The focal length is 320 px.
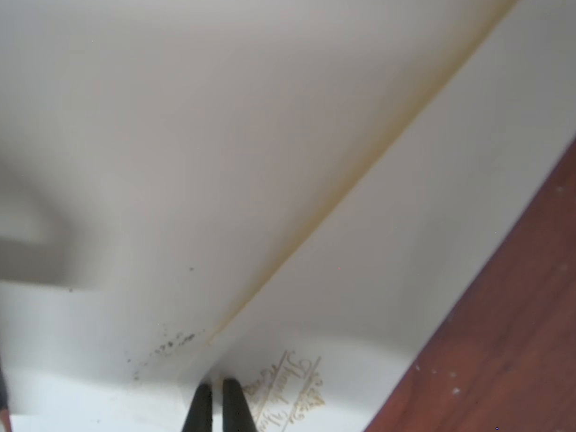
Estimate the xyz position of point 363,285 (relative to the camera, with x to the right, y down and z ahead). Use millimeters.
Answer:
(17, 15, 80)

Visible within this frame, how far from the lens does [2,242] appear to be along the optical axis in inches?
2.26

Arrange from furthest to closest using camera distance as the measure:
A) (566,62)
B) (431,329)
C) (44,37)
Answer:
1. (431,329)
2. (566,62)
3. (44,37)

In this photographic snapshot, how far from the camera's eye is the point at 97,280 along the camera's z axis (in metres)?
0.066

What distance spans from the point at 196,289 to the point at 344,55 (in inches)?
2.13

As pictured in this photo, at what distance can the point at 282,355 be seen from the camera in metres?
0.087

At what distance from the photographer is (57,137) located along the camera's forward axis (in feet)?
0.169

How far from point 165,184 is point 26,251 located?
3.6 centimetres

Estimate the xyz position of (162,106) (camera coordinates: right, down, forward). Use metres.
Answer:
(-0.023, -0.019, 0.054)

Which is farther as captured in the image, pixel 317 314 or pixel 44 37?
pixel 317 314

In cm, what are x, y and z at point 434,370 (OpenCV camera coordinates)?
(4.0, 4.1, 10.1)

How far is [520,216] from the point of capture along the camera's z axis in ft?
0.263

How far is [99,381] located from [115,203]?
5.5 centimetres

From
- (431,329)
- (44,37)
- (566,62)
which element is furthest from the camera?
(431,329)

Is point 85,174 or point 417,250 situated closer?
point 85,174

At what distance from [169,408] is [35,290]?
0.170ft

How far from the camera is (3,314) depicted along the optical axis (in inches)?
2.57

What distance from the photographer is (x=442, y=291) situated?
0.086 meters

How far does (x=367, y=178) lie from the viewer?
0.068 m

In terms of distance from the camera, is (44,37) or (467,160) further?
(467,160)

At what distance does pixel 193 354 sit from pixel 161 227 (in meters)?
0.037

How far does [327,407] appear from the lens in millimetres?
100
